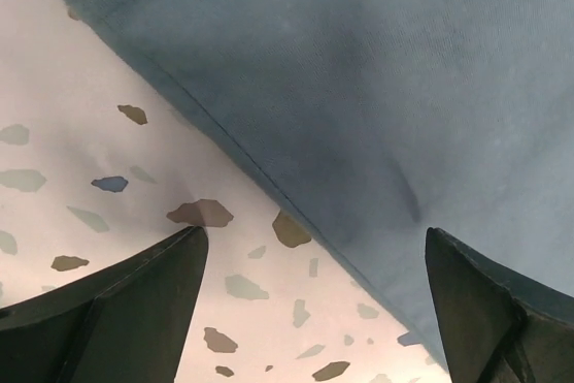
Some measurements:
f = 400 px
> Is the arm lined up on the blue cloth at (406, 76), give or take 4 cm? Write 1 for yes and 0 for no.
0
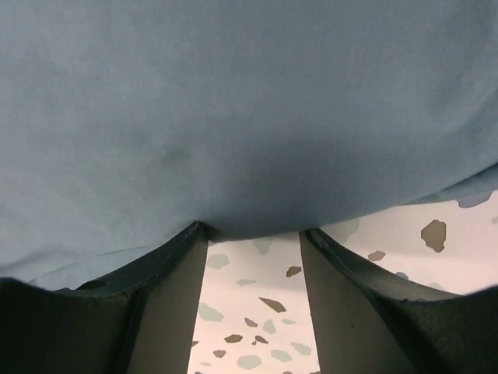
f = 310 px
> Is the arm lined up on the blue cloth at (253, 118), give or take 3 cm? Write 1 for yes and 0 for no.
0
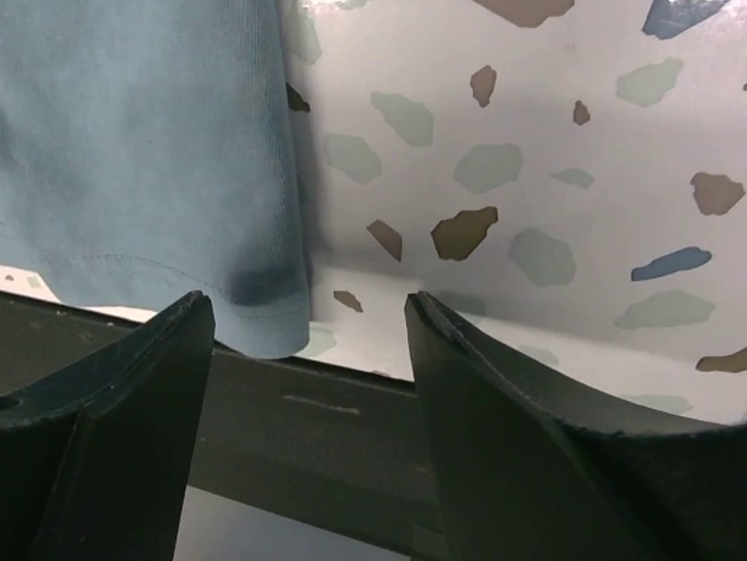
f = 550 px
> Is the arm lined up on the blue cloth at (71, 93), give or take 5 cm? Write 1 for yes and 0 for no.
0
